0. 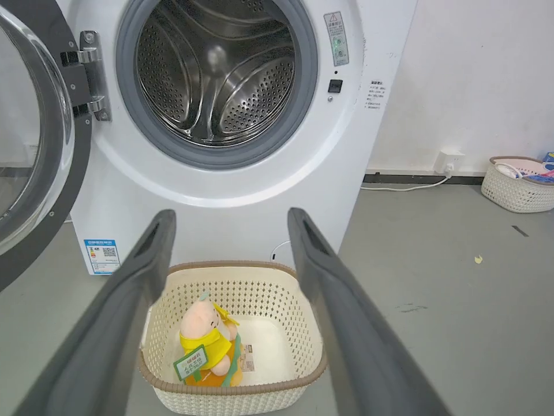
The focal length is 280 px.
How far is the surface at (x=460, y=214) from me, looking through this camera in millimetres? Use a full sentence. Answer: From the viewpoint of this photo, the surface at (x=460, y=214) is 1152 mm away.
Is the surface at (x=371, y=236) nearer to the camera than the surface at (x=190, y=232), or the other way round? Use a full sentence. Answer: Between the surface at (x=190, y=232) and the surface at (x=371, y=236), the one that comes first in depth is the surface at (x=190, y=232).
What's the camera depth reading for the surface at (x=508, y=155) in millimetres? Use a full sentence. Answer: The depth of the surface at (x=508, y=155) is 1320 mm.
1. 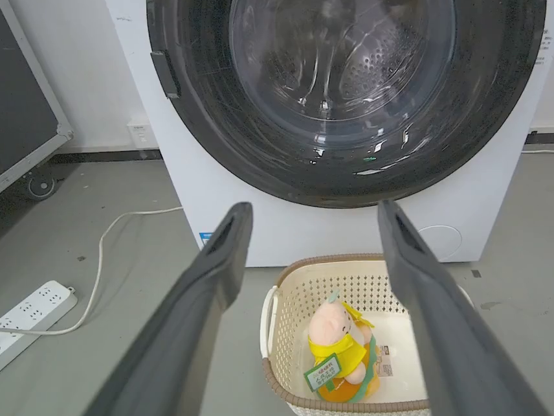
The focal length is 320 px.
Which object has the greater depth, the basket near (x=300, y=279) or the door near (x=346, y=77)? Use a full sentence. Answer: Of the basket near (x=300, y=279) and the door near (x=346, y=77), the camera is farther from the basket.
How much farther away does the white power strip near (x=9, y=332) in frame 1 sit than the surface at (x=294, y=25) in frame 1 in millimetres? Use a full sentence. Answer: Relative to the camera, the white power strip near (x=9, y=332) in frame 1 is deeper than the surface at (x=294, y=25) in frame 1 by 270 mm.
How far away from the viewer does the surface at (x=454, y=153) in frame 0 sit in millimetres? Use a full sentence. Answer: The surface at (x=454, y=153) in frame 0 sits 1261 mm from the camera.
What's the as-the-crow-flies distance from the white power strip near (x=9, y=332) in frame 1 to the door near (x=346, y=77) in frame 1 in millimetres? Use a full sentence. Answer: The segment joining the white power strip near (x=9, y=332) in frame 1 and the door near (x=346, y=77) in frame 1 has a length of 835 mm.
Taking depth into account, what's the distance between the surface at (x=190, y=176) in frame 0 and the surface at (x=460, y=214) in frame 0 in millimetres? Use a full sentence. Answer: The distance from the surface at (x=190, y=176) in frame 0 to the surface at (x=460, y=214) in frame 0 is 1057 mm.
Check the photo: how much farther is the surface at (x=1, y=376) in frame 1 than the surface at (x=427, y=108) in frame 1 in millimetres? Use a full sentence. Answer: Relative to the surface at (x=427, y=108) in frame 1, the surface at (x=1, y=376) in frame 1 is further back by 235 mm.
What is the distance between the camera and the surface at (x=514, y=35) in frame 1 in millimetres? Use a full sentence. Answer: The camera is separated from the surface at (x=514, y=35) in frame 1 by 323 mm.
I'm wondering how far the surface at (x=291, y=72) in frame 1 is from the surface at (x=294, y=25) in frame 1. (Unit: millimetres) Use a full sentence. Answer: distance from the surface at (x=294, y=25) in frame 1 to the surface at (x=291, y=72) in frame 1 is roughly 70 mm
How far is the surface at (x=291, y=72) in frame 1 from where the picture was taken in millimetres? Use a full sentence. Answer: The picture puts the surface at (x=291, y=72) in frame 1 at a depth of 491 mm.
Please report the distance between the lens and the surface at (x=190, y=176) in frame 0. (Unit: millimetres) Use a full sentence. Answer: The surface at (x=190, y=176) in frame 0 is at a depth of 548 mm.
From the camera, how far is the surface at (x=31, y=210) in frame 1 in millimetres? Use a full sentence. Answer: From where the picture was taken, the surface at (x=31, y=210) in frame 1 is about 1118 mm away.
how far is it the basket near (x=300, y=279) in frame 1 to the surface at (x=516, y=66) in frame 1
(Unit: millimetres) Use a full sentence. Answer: Taking depth into account, the basket near (x=300, y=279) in frame 1 and the surface at (x=516, y=66) in frame 1 are 454 mm apart.
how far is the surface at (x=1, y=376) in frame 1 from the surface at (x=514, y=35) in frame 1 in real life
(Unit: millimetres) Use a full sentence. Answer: In the real scene, the surface at (x=514, y=35) in frame 1 and the surface at (x=1, y=376) in frame 1 are separated by 1031 mm, point to point.
